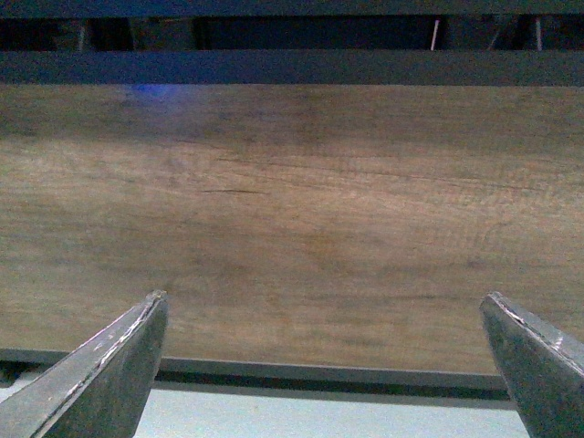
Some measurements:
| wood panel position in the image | <292, 220> |
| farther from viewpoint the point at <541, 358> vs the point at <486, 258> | the point at <486, 258> |
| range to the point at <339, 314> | 46.9 centimetres |
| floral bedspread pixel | not in view |
